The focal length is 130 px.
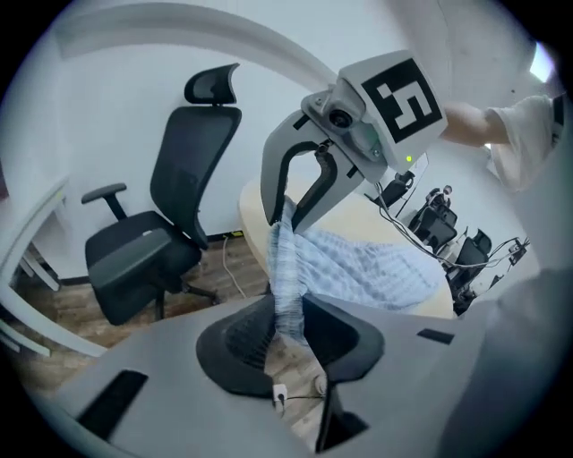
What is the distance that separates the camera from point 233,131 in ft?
1.19

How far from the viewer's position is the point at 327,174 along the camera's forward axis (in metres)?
0.13

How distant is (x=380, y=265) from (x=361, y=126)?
29.9 centimetres

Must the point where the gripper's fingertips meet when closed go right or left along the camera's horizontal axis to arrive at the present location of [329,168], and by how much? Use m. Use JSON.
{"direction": "right", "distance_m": 0.032}

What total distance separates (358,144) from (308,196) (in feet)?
0.23

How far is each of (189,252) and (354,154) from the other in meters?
0.68

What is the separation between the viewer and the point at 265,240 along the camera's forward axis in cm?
26.4

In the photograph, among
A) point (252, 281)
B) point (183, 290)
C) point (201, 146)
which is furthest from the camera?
point (252, 281)

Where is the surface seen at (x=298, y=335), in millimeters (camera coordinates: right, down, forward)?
(8, 87, 92)

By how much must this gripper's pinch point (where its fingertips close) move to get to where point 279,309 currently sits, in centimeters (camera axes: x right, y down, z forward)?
(-1.5, 1.3, -1.1)

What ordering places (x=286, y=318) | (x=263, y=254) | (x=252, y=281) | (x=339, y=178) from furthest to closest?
(x=252, y=281)
(x=263, y=254)
(x=339, y=178)
(x=286, y=318)

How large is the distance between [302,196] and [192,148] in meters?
0.46

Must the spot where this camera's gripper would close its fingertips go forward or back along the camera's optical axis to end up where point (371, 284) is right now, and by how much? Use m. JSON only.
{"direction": "forward", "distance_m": 0.120}

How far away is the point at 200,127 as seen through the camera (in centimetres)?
38.6

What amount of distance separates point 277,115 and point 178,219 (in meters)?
0.85

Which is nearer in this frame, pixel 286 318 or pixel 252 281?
pixel 286 318

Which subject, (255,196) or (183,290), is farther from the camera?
(183,290)

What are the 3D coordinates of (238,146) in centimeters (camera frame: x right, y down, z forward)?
(-31.0, -51.1, 74.8)

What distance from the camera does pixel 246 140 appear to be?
754 mm

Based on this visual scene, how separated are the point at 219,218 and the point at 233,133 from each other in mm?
763

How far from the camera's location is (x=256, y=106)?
637 millimetres

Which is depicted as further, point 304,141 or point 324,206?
point 324,206

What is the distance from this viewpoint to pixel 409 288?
244mm

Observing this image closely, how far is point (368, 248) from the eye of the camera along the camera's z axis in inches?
12.58

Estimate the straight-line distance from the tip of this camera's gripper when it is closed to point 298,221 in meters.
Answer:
0.07

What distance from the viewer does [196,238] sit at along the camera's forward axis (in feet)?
1.66

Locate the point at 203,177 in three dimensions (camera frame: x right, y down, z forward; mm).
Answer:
(-286, -170, 401)
